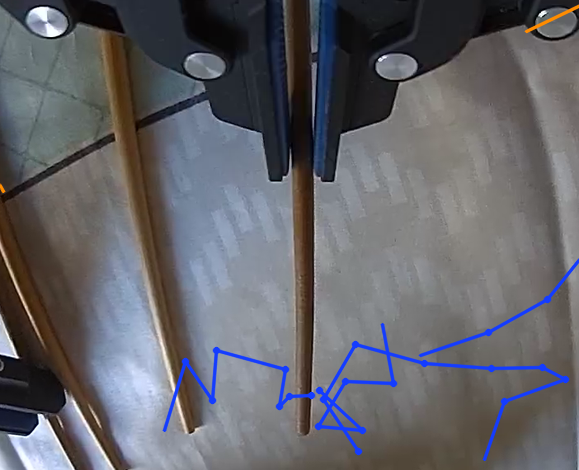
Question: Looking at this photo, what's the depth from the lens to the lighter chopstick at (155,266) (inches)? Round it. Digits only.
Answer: 7

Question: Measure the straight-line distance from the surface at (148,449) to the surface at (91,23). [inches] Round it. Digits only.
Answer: 7

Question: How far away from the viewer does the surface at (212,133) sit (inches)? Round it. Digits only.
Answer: 6

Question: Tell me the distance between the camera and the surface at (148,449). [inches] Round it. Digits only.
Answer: 7

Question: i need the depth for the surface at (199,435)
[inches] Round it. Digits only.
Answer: 7

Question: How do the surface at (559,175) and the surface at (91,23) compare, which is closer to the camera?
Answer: surface at (91,23)

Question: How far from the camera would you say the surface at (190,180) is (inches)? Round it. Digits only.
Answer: 6

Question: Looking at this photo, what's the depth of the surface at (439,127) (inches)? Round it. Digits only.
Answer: 6

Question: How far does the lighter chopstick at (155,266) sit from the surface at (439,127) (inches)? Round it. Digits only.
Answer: 4

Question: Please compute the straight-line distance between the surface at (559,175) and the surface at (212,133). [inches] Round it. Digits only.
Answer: 4

